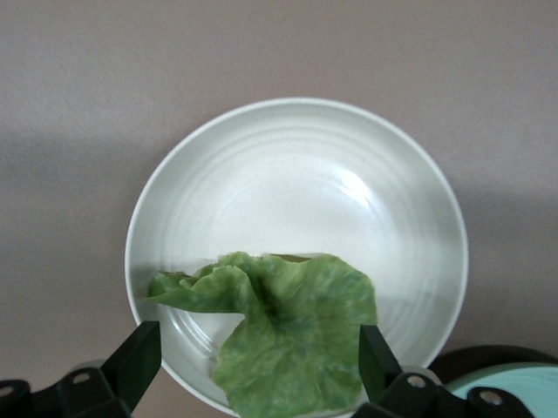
how far should the hand go to the side and up or down to be in front of the lettuce
In centimeters, please. Positive means right and down.
+1, +4
Along the approach direction, how far is the lettuce past the fingertips (centimeters)?
5
